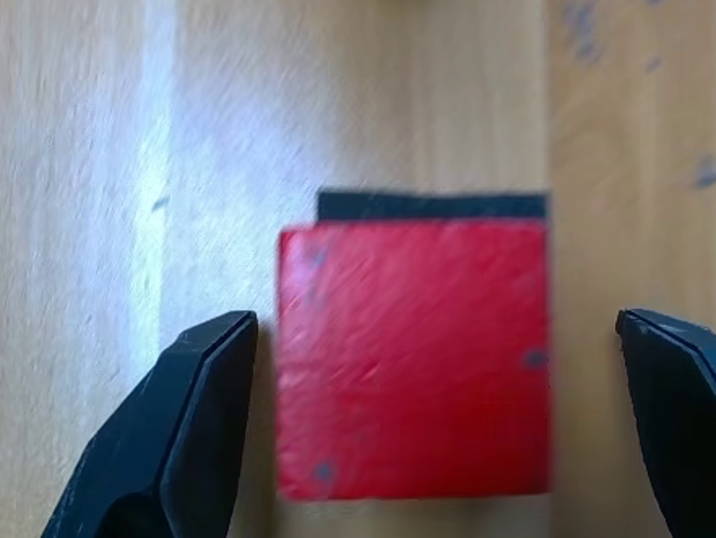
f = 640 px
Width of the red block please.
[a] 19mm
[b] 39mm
[b] 39mm
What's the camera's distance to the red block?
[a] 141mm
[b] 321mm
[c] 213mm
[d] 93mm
[d] 93mm
